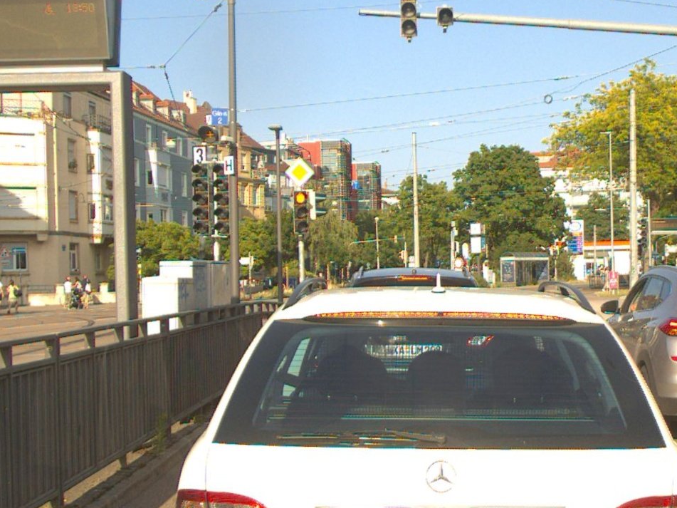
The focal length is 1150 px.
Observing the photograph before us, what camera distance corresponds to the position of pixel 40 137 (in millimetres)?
76584

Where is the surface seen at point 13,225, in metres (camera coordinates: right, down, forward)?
(-20.67, -1.69, 75.77)

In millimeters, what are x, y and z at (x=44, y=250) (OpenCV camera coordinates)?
(-19169, -193, 77447)

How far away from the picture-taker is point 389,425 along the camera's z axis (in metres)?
3.25

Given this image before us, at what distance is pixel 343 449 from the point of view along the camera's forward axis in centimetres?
328

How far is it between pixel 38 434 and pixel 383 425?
10.9ft

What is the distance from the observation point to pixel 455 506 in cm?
324

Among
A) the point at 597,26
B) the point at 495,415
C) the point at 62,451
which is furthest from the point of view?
the point at 597,26

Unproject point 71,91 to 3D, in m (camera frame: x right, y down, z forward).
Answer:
(-1.97, -1.15, 8.78)

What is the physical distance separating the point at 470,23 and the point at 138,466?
1276 cm

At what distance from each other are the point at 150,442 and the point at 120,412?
0.89 meters

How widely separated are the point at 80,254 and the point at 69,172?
537 centimetres

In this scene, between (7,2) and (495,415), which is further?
(7,2)

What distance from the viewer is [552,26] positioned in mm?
19107

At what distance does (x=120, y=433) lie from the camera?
7735mm

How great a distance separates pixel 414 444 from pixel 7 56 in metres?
6.30

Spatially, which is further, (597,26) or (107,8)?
(597,26)

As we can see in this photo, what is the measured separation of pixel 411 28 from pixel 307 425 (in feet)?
52.7

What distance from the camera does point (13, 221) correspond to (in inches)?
2982

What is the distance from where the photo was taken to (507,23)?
19.1m

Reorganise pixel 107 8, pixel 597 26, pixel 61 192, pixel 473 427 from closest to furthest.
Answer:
pixel 473 427
pixel 107 8
pixel 597 26
pixel 61 192

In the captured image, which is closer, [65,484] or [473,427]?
[473,427]

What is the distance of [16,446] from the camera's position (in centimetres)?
581
